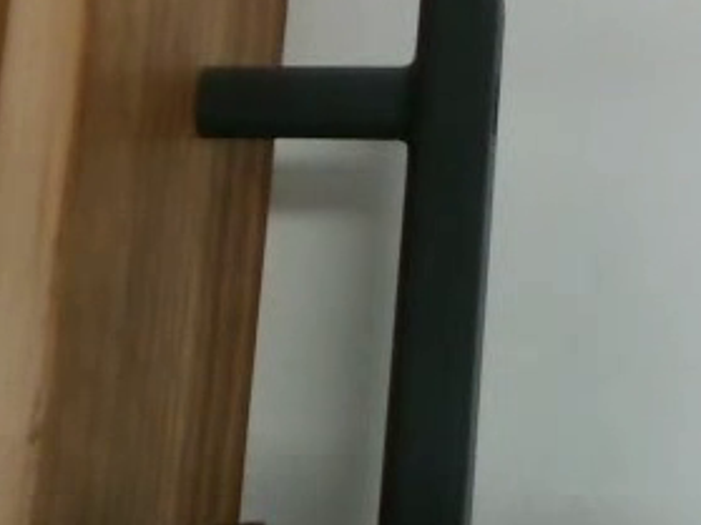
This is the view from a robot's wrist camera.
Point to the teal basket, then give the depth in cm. I can't answer that: there isn't a teal basket in the photo.
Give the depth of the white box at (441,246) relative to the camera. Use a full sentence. I can't answer that: there isn't a white box in the photo.
